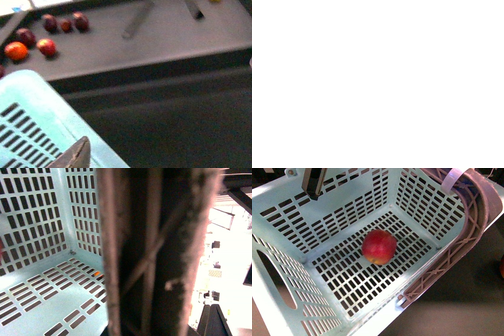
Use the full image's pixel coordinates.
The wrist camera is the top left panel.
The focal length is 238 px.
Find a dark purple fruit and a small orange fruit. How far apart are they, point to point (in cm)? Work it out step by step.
Dark purple fruit: at (25, 37), depth ≈ 114.0 cm
Small orange fruit: at (16, 50), depth ≈ 106.2 cm
Difference across the image ≈ 7.5 cm
Depth difference = 114.0 - 106.2 = 7.8 cm
Straight-line distance = sqrt(difference across the image^2 + depth difference^2) = sqrt(7.5^2 + 7.8^2) = 10.8 cm
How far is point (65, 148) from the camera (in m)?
0.357
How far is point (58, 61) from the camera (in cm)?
100.9
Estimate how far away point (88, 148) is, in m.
0.097
